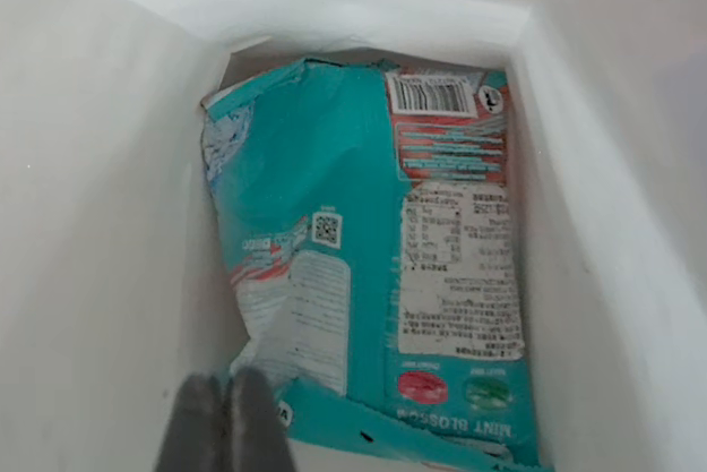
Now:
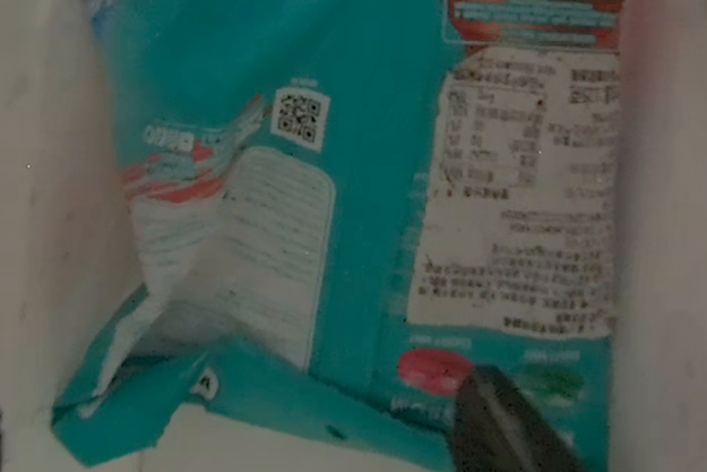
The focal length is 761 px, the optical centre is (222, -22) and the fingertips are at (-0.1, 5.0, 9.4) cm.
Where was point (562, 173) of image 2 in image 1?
[476, 255]
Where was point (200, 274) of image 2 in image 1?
[277, 337]
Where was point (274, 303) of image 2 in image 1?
[321, 351]
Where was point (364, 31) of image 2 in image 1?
[356, 177]
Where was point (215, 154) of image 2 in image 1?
[282, 249]
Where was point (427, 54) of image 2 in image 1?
[391, 188]
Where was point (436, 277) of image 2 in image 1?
[412, 322]
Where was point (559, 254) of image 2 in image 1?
[482, 304]
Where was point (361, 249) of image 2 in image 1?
[367, 308]
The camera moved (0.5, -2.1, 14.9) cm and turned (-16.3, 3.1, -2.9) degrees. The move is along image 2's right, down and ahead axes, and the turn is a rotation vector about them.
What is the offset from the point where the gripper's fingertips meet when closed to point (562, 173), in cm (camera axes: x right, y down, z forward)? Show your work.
Same point in image 1: (476, 255)
Lens distortion: small
Without the rotation = (476, 255) rotated by (16.3, -3.1, 2.9) degrees = (409, 35)
Shift in x = 409 − 562 = -153 px
Pixels from centre = 409 − 222 = 187 px
Depth = (focal length × move right − pixels from centre × move ahead) / shift = (761 × 0.5 − 187 × 14.9) / (-153) = (380.5 − 2786.3) / (-153) = -2405.8 / (-153) = 15.7 cm
Right of the camera ≈ 7.1 cm
Down from the camera ≈ 3.8 cm
Offset = (right, down, depth) − fingertips = (7.1, 3.8, 15.7) − (-0.1, 5.0, 9.4) = (7.2, -1.2, 6.3) cm
If I closed now, would that point be between the fingertips? no
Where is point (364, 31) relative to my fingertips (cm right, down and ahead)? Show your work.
Same point in image 1: (356, 177)
Lens distortion: small, but non-square pixels can throw off triangulation
Depth by eye ≈ 15.4 cm
Right of the camera = (x − centre x) × depth / focal length = (364 − 222) × 15.4 / 761 = 2.9 cm
Down from the camera = (y − centre y) × depth / focal length = (31 − (-22)) × 15.4 / 761 = 1.1 cm
Offset = (right, down, depth) − fingertips = (2.9, 1.1, 15.4) − (-0.1, 5.0, 9.4) = (3.0, -3.9, 6.0) cm
If I closed now, would that point be between the fingertips? no
